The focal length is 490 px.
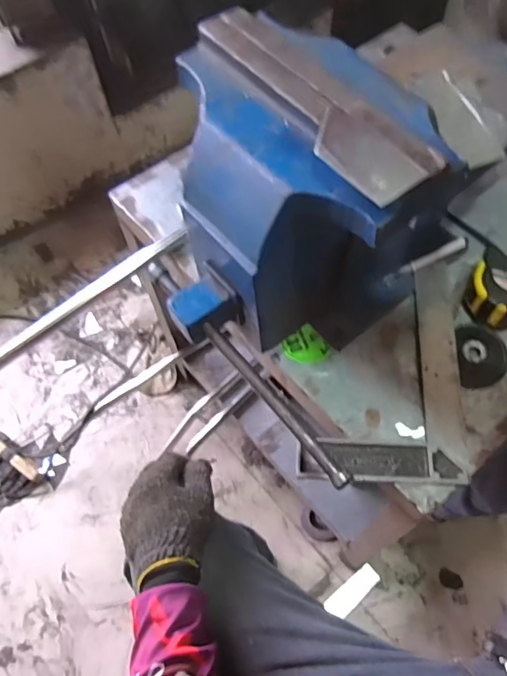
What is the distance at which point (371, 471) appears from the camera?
20.42 inches

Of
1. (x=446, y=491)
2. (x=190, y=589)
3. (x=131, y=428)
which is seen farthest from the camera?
(x=131, y=428)

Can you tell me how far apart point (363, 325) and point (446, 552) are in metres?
0.617

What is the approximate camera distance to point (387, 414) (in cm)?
56.2

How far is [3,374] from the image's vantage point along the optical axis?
1214 millimetres

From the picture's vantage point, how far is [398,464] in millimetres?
521

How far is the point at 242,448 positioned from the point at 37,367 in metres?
0.535

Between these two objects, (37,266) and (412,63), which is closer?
(412,63)

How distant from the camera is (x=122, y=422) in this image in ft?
3.757

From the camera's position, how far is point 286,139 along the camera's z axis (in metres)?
0.431

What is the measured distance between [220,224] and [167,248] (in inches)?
9.72

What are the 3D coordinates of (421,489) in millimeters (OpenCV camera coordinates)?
(185, 167, 512)

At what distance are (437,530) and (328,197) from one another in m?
0.832

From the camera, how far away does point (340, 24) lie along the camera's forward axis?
1.663m

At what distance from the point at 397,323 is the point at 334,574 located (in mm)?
588

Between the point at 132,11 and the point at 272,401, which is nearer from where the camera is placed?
the point at 272,401

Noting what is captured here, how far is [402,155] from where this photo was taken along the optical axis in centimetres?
39.0

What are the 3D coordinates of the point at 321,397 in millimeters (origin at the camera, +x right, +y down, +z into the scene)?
(81, 73, 573)

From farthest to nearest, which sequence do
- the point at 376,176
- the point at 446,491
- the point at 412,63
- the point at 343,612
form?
the point at 343,612 → the point at 412,63 → the point at 446,491 → the point at 376,176

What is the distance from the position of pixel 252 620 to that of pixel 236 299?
1.066ft

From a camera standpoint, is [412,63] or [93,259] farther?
[93,259]

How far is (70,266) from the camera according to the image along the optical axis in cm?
138.3

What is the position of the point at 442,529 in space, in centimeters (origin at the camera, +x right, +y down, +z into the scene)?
(39.6, 40.2, 96.9)
